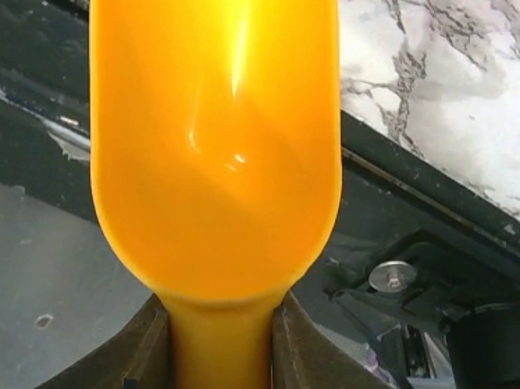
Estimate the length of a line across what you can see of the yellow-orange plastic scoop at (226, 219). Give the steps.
Physical size ≈ 5.5 cm
Endpoints: (101, 221), (333, 219)
Size in pixels = √((333 − 101)² + (221 − 219)²) = 232 px
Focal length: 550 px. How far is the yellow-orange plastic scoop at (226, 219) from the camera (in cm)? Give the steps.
Distance from the camera = focal length × physical size / size in pixels = 550 × 5.5 / 232 = 13.0 cm
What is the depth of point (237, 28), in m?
0.136
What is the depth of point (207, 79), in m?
0.137
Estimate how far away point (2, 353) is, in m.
0.473
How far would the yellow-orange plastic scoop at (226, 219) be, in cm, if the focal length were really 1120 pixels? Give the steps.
Distance from the camera = focal length × physical size / size in pixels = 1120 × 5.5 / 232 = 26.6 cm
